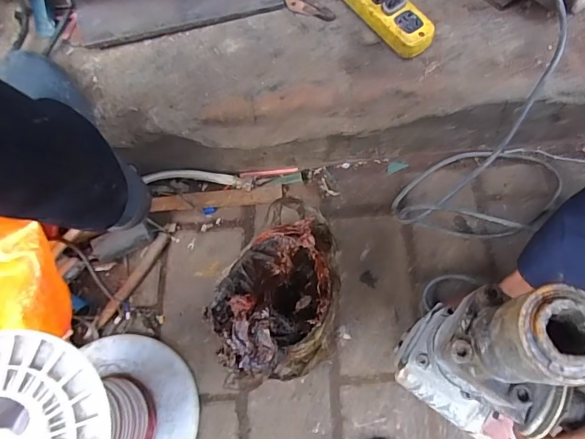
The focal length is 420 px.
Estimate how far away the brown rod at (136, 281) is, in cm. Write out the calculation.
Opposite edges: (168, 232), (96, 331)
Actual size ≈ 17.7 cm
Size in the image = √((168 - 96)² + (331 - 232)²) = 122 px
Depth = focal length · actual size / size in the image = 420 · 17.7 / 122 = 60.9 cm
